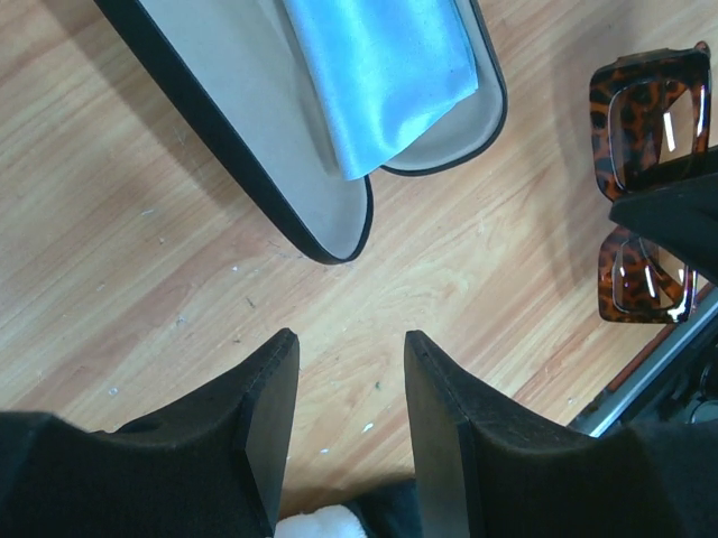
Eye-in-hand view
<question>Which lies at the greater depth: the case at 250,124 or the surface at 185,157? Answer in a sentence.</question>
<answer>Ranking the case at 250,124 and the surface at 185,157 by depth, the farther comes out as the surface at 185,157.</answer>
<question>the depth at the light blue cloth at 384,77? Answer in a sentence.</question>
<answer>The light blue cloth at 384,77 lies at roughly 17.4 centimetres from the camera.</answer>
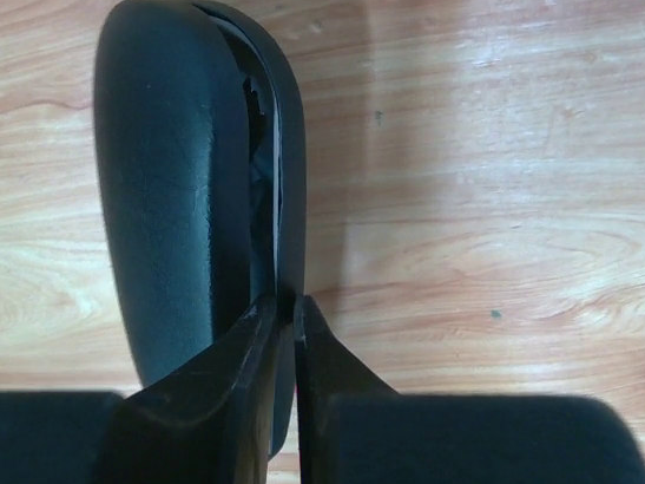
<question>Which lies at the greater depth: the surface at 92,158 or the surface at 309,36? Answer in a sentence.</question>
<answer>Ranking the surface at 92,158 and the surface at 309,36 by depth, the farther comes out as the surface at 92,158.</answer>
<question>the depth at the surface at 165,214? Answer in a sentence.</question>
<answer>The surface at 165,214 lies at roughly 12.8 centimetres from the camera.</answer>
